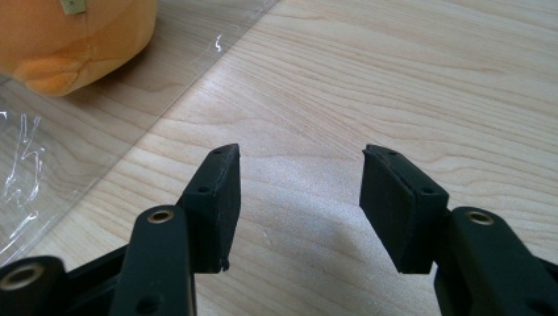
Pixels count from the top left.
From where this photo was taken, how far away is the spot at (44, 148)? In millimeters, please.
The camera is 151 millimeters from the spot at (44, 148).
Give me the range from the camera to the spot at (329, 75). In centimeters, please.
16.8 centimeters, roughly.
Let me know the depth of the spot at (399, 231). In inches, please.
3.1 inches or so.
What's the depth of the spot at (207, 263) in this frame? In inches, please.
Roughly 3.0 inches.
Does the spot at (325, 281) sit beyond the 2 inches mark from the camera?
yes
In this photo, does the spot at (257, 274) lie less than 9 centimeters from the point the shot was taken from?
no
